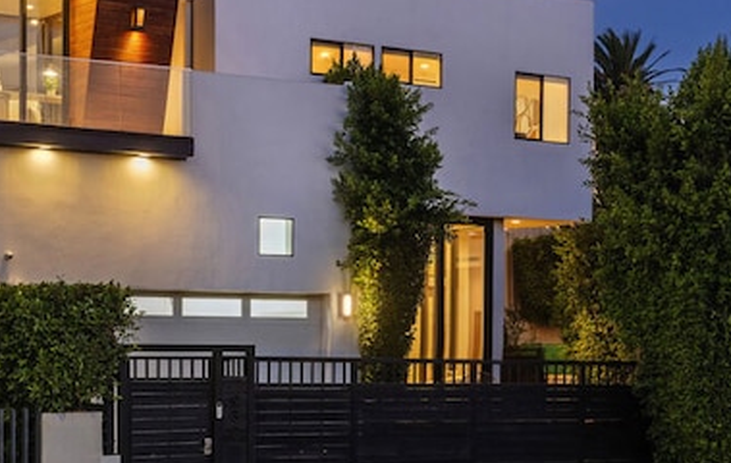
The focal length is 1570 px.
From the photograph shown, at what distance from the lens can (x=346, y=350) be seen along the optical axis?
24045 mm

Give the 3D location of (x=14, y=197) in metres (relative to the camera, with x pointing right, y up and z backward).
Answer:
(-4.67, 0.45, -20.73)

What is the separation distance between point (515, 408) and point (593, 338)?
3.83 m

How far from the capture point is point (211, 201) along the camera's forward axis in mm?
22423

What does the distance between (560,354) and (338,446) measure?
15.5m

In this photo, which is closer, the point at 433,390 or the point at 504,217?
the point at 433,390

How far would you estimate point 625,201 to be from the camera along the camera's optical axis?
58.0 feet

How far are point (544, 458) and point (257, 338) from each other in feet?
22.7

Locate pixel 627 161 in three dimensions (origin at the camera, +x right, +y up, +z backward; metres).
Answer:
(2.96, 0.80, -17.86)

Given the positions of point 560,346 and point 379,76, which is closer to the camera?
point 379,76

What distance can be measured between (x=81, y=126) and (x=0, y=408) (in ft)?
23.6

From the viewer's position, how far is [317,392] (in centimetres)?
1615

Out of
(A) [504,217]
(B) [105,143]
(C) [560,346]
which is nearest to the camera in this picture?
(B) [105,143]

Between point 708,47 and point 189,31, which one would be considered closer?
point 708,47

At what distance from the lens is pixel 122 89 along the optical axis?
21326 mm

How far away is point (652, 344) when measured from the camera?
17.7 meters

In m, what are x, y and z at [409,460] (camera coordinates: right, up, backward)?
(0.47, -2.41, -16.70)

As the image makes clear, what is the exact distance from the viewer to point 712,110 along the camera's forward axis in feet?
56.6

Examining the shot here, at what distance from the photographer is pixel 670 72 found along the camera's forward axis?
44.5 m

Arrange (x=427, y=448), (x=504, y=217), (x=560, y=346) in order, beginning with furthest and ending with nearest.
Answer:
(x=560, y=346) → (x=504, y=217) → (x=427, y=448)

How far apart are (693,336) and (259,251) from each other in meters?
7.74

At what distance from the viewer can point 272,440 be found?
15.8 m

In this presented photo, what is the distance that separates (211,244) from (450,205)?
3.98 metres
